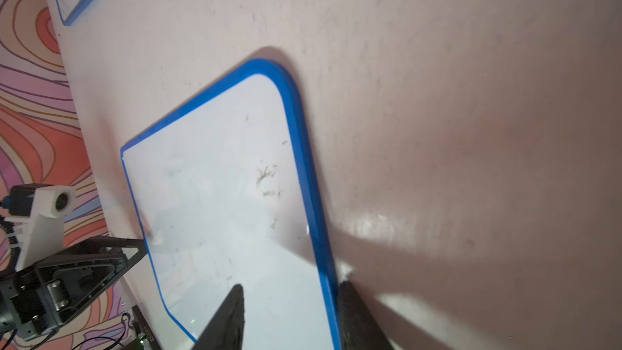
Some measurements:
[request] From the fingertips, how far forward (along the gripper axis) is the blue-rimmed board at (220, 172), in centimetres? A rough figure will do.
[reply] 6 centimetres from the fingertips.
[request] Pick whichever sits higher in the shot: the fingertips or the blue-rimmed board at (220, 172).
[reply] In the shot, the blue-rimmed board at (220, 172) appears higher than the fingertips.
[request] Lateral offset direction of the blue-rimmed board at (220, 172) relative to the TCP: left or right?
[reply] Hmm, left.
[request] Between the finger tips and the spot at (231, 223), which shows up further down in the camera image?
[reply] In the camera image, the finger tips appear further down.
